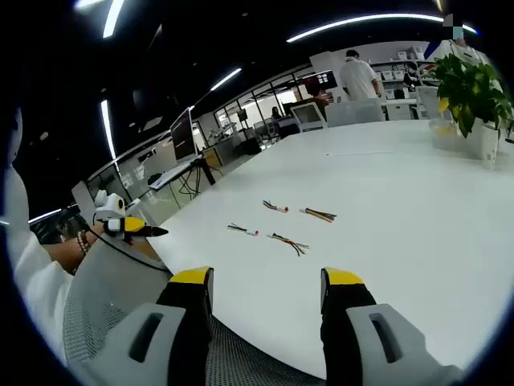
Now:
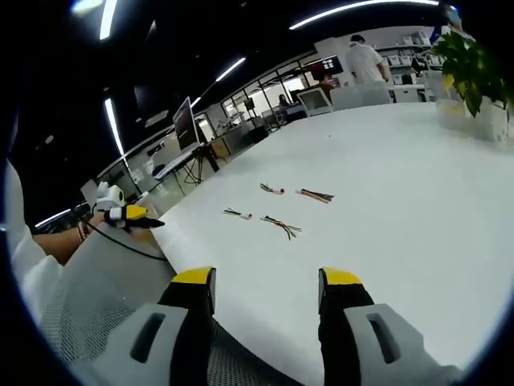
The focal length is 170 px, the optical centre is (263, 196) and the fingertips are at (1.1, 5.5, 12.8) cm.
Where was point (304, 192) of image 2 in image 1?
[308, 211]
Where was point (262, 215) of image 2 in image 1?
[269, 232]
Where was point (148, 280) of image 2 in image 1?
[151, 289]
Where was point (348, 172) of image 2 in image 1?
[347, 192]
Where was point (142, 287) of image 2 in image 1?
[145, 296]
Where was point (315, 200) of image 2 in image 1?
[319, 219]
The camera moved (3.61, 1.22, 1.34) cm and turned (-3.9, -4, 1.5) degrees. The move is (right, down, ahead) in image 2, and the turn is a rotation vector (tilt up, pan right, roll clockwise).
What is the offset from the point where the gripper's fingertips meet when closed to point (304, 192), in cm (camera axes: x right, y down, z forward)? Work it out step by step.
Match in image 1: (308, 211)
Lens distortion: small
With the camera's turn undone = (308, 211) rotated by (3.9, 4, -1.5) degrees = (321, 198)
Shift in x = 321 − 304 = 17 px
Pixels from centre = 321 − 263 = 58 px
Depth = (focal length × move right − pixels from centre × move ahead) ÷ shift = (170 × 3.61 − 58 × 1.34) ÷ 17 = (613.7 − 77.72) ÷ 17 = 535.98 ÷ 17 = 31.5 cm
Right of the camera = (x − centre x) × depth ÷ focal length = (304 − 263) × 31.5 ÷ 170 = 7.6 cm
Down from the camera = (y − centre y) × depth ÷ focal length = (192 − 196) × 31.5 ÷ 170 = -0.7 cm
Offset = (right, down, depth) − fingertips = (7.6, -0.7, 31.5) − (1.1, 5.5, 12.8) = (6.5, -6.2, 18.7) cm
Would the fingertips close on that exact spot? no
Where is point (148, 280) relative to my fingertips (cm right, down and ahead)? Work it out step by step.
Match in image 1: (151, 289)
Lens distortion: too large to triangulate
Depth by eye ≈ 22.5 cm
Right of the camera ≈ -20.4 cm
Down from the camera ≈ 15.0 cm
Offset = (right, down, depth) − fingertips = (-20.4, 15.0, 22.5) − (1.1, 5.5, 12.8) = (-21.5, 9.5, 9.7) cm
Would the fingertips close on that exact spot? no
